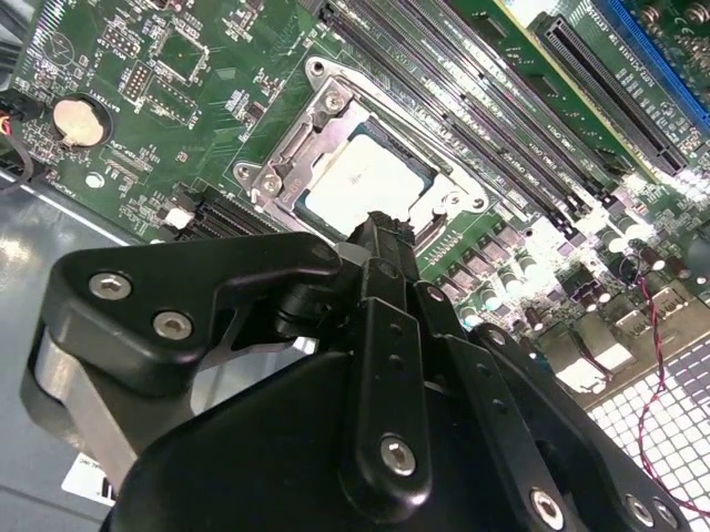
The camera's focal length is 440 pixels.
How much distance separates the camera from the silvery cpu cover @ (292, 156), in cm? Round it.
19
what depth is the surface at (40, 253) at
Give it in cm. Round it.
18
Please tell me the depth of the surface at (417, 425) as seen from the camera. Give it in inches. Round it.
3
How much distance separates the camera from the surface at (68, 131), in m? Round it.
0.18
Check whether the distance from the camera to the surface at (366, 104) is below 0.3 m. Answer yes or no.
Yes.
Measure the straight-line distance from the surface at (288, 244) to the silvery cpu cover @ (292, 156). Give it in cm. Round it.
9
